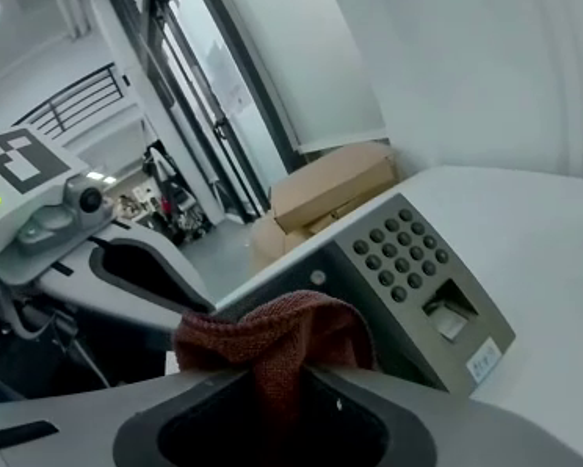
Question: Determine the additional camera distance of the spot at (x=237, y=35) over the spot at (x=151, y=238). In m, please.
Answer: 0.926 meters.

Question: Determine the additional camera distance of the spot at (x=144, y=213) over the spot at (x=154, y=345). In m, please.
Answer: 3.353 meters.

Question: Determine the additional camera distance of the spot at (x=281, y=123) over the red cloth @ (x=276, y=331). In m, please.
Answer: 1.231 meters.

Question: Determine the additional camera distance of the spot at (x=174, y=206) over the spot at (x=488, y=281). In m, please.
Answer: 3.072 meters.

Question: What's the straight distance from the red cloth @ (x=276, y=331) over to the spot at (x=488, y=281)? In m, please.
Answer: 0.230 meters.

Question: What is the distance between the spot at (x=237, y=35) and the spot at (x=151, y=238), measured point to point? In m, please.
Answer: 1.461 meters.

